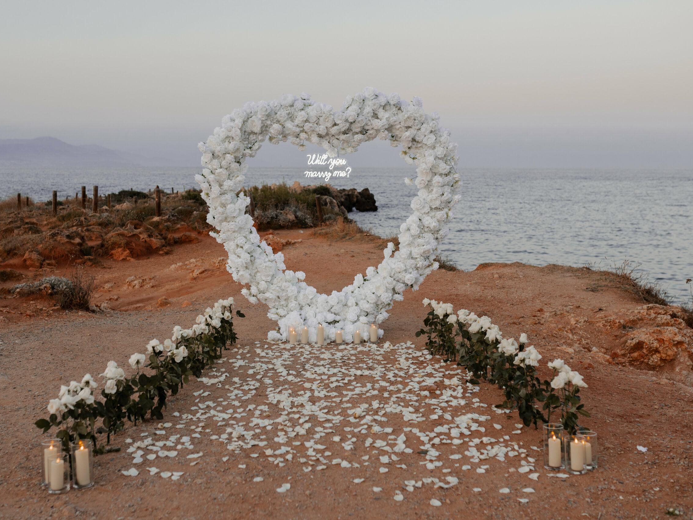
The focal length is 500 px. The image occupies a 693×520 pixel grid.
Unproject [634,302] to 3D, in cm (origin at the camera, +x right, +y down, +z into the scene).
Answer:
(474, 70, 842)

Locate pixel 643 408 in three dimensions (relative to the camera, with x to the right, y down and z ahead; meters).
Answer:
(2.62, 1.30, 4.52)

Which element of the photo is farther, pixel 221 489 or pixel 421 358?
pixel 421 358

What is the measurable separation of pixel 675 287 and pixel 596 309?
6707 millimetres

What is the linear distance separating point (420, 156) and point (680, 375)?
3908 millimetres

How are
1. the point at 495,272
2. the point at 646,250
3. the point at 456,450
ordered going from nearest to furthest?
1. the point at 456,450
2. the point at 495,272
3. the point at 646,250

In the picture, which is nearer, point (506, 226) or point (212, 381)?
point (212, 381)

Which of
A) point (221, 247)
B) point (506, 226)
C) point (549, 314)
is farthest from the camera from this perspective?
point (506, 226)

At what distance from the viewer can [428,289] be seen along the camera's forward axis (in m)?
9.74

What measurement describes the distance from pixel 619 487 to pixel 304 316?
159 inches

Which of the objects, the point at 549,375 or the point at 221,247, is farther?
the point at 221,247

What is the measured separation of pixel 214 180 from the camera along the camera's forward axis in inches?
232

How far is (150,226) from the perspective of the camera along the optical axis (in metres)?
16.4

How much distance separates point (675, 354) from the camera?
6.03 metres

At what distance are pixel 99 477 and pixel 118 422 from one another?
645 mm

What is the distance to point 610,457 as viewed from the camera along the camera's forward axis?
11.6 ft

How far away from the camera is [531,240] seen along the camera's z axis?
73.4ft

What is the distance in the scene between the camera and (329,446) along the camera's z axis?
368cm

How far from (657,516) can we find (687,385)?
348 cm

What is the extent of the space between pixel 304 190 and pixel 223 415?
25.3 meters

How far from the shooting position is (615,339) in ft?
21.9

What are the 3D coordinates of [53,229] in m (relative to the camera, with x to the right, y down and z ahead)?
(-9.61, -1.00, 16.24)

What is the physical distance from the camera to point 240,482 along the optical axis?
10.3 ft
